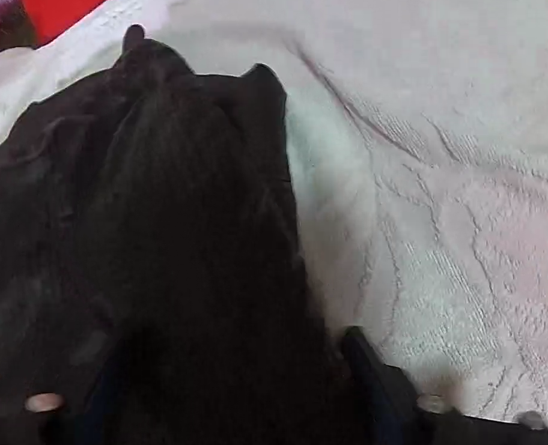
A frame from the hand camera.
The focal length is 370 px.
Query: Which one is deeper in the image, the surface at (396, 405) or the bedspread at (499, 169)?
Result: The bedspread at (499, 169).
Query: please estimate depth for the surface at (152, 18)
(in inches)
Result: Approximately 12.0 in.
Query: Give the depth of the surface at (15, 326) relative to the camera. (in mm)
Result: Approximately 118 mm.
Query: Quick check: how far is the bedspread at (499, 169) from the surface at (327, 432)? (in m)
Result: Approximately 0.120 m.
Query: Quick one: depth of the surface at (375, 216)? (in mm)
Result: Approximately 148 mm.
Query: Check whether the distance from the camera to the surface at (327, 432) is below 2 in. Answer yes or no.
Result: No.
